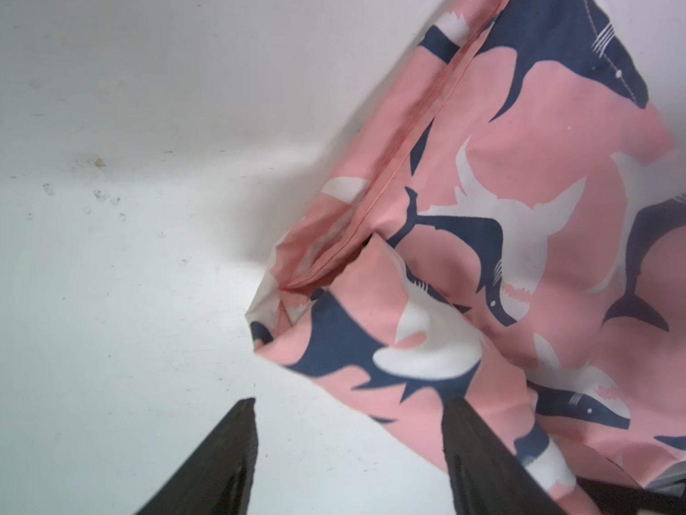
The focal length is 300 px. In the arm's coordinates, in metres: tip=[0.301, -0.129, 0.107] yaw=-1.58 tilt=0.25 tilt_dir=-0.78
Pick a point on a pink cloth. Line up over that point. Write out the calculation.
Pink cloth: pixel (499, 263)
Spot straight below the gripper: (339, 334)
Error right in the image ≈ 0.115 m
Error up in the image ≈ 0.004 m
Image right, in the arm's axes = (cos(yaw), sin(yaw)) = (cos(-1.58), sin(-1.58)) = (-0.009, -1.000)
Image up, in the arm's axes = (-sin(yaw), cos(yaw)) = (1.000, -0.009)
Move = error right * image right + error up * image up = 0.115 * (-0.009, -1.000) + 0.004 * (1.000, -0.009) = (0.003, -0.115) m
New position = tip + move = (0.301, -0.129) + (0.003, -0.115) = (0.304, -0.244) m
Distance to move = sqrt(0.003^2 + (-0.115)^2) = 0.115 m
Lined up to begin with (within 0.02 m)? 0.115 >= 0.02, so no
